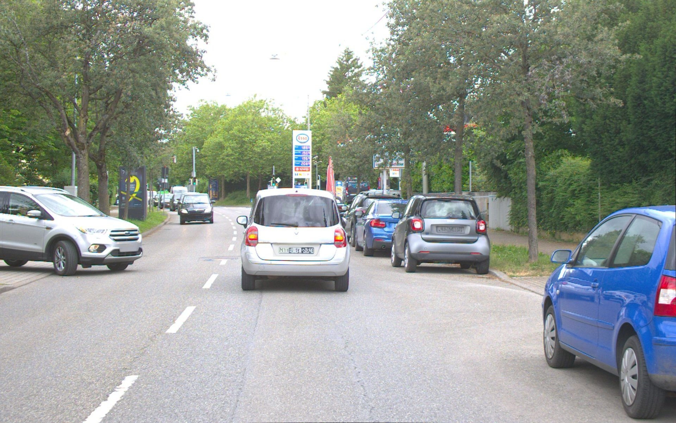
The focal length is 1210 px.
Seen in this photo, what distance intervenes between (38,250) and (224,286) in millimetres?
5992

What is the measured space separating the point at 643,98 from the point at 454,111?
10.2 metres

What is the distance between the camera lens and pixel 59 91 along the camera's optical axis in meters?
40.5

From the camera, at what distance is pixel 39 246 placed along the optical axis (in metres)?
23.6

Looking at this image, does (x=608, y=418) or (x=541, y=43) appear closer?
(x=608, y=418)

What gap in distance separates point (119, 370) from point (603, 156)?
2176cm

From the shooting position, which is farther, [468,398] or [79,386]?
[79,386]

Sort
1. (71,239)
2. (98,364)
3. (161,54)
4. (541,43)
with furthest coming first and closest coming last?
1. (161,54)
2. (541,43)
3. (71,239)
4. (98,364)

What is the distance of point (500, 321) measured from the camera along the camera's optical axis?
1461cm

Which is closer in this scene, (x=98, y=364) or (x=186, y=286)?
(x=98, y=364)

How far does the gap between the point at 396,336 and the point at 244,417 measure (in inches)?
195

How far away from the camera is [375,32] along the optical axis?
4234 centimetres

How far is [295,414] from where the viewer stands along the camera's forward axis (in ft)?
26.9

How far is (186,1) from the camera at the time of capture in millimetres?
39355

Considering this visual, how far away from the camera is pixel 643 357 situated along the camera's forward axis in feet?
26.8

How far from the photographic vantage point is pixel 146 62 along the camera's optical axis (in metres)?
39.8

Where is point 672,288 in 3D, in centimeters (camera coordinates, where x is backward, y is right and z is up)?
(-775, 217, -52)

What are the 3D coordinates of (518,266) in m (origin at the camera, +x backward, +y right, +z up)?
(-23.64, 3.58, -1.15)

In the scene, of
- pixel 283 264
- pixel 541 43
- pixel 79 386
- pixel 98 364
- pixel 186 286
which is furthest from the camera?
pixel 541 43

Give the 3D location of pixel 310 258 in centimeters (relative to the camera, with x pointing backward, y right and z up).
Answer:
(-1742, -37, -73)

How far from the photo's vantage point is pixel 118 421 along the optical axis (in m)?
8.01

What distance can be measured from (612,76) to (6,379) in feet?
72.9

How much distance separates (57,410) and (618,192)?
23.5 m
